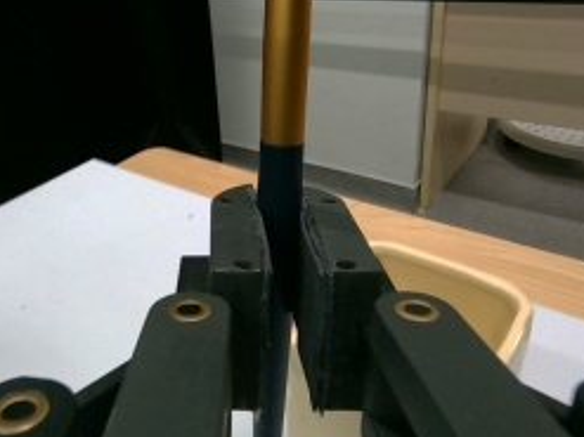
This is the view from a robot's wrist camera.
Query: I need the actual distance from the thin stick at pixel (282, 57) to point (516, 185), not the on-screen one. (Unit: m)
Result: roughly 1.746m
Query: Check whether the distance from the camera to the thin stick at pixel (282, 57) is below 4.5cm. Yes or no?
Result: No.
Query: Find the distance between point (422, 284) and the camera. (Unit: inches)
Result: Point (422, 284) sits about 9.7in away.
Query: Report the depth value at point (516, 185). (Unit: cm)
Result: About 168.3cm from the camera.
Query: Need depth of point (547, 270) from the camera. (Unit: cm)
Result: Its depth is about 42.7cm.
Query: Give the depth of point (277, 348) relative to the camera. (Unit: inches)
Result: It's about 3.8in away.
